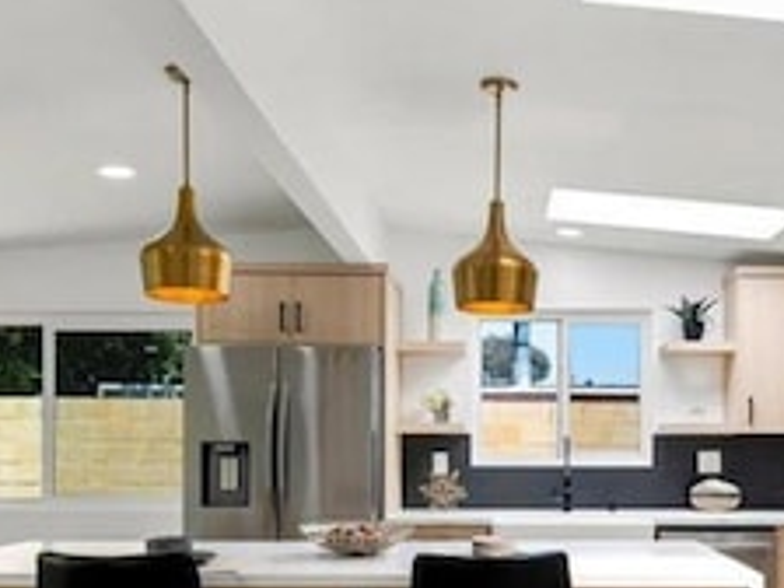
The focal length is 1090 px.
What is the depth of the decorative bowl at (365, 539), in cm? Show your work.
Edge pixels: (304, 533), (410, 532)
Actual size ~ 32.7 cm
Apparent size = sqrt((410 - 304)**2 + (533 - 532)**2) = 106 px
Depth = focal length * actual size / apparent size = 1090 * 32.7 / 106 = 336.3 cm
